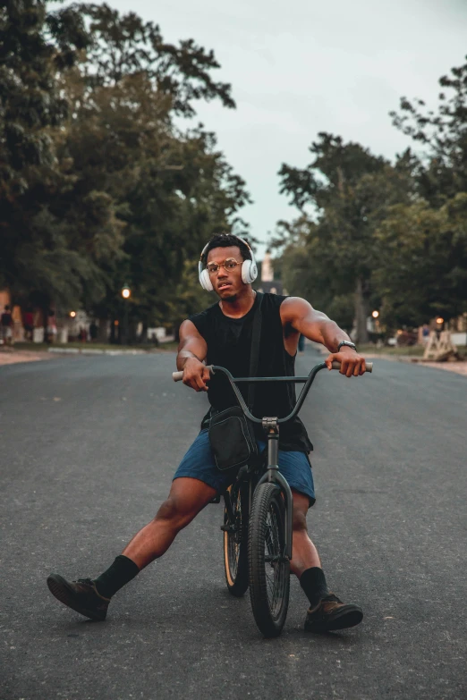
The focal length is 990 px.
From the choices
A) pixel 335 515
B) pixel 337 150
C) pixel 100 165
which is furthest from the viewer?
pixel 337 150

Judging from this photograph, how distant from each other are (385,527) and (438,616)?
212 cm

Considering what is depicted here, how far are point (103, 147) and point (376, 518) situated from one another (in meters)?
32.5

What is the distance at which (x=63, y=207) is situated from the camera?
33562 millimetres

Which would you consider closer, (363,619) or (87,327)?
(363,619)

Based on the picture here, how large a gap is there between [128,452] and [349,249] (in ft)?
180

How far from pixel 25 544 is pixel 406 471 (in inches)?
165

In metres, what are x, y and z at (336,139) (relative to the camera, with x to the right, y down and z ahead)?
(7.23, -14.72, 69.38)

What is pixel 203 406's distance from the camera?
14703 millimetres

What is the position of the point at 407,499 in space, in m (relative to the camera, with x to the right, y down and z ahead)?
(1.35, 1.16, 7.71)

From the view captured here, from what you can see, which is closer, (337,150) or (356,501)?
(356,501)

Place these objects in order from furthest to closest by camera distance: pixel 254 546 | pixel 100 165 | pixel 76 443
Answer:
1. pixel 100 165
2. pixel 76 443
3. pixel 254 546

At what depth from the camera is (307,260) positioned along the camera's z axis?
241 feet

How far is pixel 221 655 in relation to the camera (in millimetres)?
3932

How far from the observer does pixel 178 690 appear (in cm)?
356

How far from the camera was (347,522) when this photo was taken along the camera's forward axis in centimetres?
681

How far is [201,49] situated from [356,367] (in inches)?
1935

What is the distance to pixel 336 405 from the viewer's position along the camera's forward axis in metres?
15.6

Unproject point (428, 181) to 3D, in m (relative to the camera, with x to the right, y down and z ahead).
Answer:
(8.69, -7.55, 44.28)

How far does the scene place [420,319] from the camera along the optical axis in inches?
1799

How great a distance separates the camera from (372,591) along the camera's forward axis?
5004 millimetres

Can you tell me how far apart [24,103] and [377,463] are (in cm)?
1369

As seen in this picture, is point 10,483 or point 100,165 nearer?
point 10,483
